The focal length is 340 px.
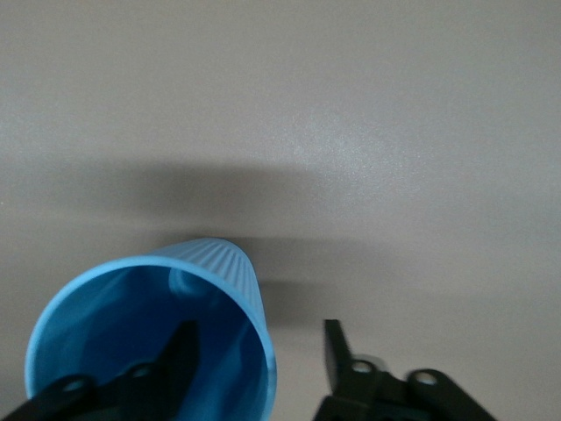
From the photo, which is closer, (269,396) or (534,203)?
(269,396)

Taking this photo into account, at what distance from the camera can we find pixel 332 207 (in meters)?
0.21

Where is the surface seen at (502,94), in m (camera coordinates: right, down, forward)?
(0.132, -0.070, 0.201)

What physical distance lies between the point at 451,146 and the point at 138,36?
197mm

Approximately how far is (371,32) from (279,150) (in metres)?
0.09

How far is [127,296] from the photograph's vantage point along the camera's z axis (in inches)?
6.72

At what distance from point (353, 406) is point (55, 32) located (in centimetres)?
24.1

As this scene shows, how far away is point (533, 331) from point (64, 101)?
326 millimetres

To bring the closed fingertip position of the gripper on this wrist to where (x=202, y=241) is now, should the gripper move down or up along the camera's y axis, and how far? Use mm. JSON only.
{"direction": "up", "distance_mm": 43}

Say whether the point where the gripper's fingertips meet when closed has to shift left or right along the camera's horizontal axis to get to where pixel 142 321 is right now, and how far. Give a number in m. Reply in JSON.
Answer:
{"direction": "left", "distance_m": 0.064}

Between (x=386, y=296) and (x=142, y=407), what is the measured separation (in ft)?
0.53

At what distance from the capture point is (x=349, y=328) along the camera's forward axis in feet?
0.71

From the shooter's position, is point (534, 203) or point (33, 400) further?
point (534, 203)

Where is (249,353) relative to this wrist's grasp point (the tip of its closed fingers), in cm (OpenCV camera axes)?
(-0.6, 1.4, 1.1)

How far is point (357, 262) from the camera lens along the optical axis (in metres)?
0.21

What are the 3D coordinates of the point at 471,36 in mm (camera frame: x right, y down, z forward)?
(111, -103, 197)

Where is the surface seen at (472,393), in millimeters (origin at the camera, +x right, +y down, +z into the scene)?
(126, 120, 222)

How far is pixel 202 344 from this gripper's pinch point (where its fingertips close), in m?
0.05

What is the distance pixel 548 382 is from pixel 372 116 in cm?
20.9

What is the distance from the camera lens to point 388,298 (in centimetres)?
21.5

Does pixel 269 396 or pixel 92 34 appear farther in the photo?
pixel 92 34

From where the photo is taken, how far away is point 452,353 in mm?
219

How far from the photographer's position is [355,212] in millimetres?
208

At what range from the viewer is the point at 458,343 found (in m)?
0.22

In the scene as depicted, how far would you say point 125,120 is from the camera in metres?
0.20
